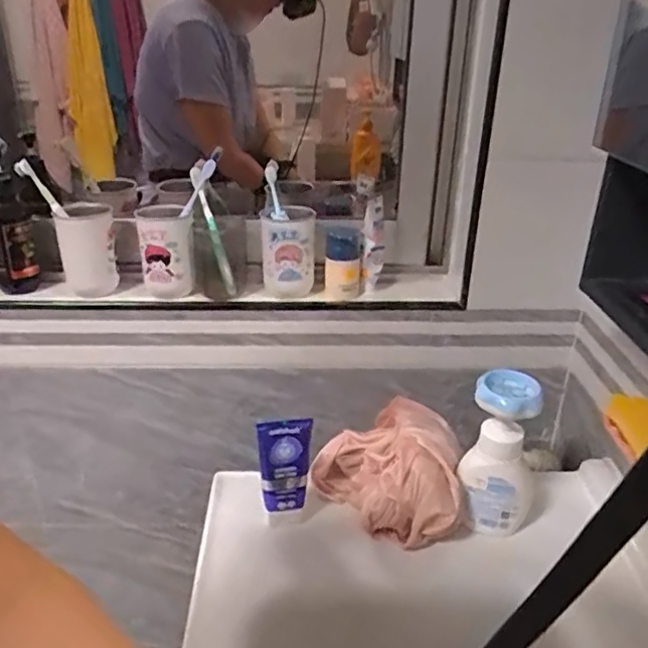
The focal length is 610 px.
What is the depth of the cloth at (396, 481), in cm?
72.2
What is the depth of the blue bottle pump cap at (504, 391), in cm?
66.1
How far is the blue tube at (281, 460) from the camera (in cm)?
67.8
